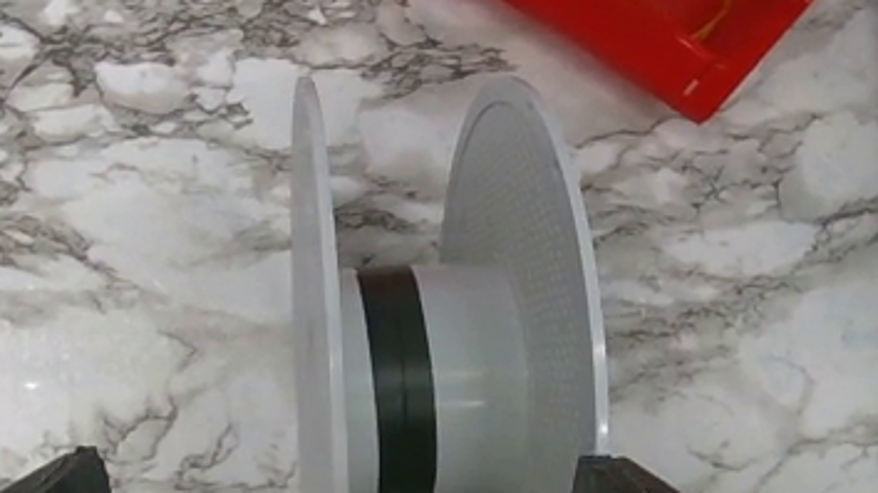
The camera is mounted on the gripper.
Operator: The white perforated disc @ (512, 219) is how far from the camera in cm? Tell me briefly.
Robot: From the lens, the white perforated disc @ (512, 219) is about 29.7 centimetres away.
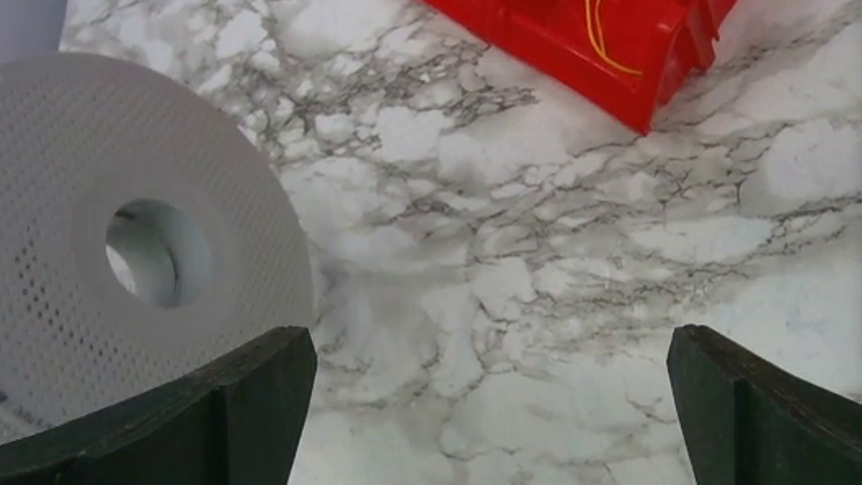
Operator: The grey spool is how far from the camera in cm? Tell me briefly.
Robot: From the lens, the grey spool is about 27.7 centimetres away.
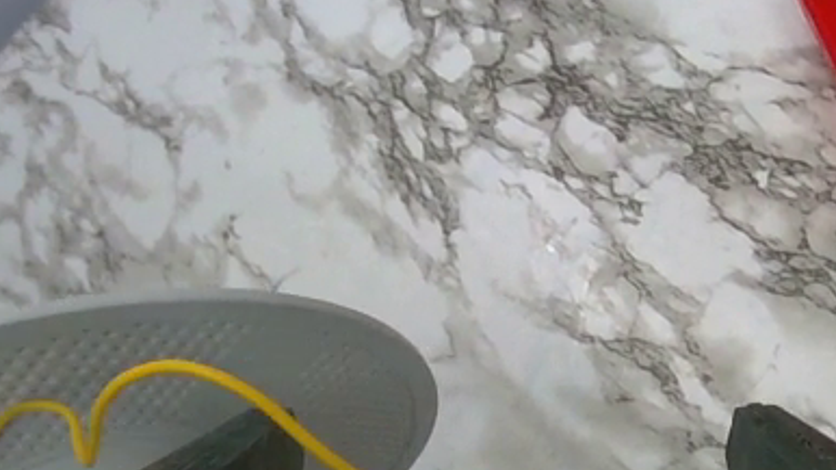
Operator: The marble is how far from the camera in cm? Tell me briefly.
Robot: From the lens, the marble is about 43.8 centimetres away.
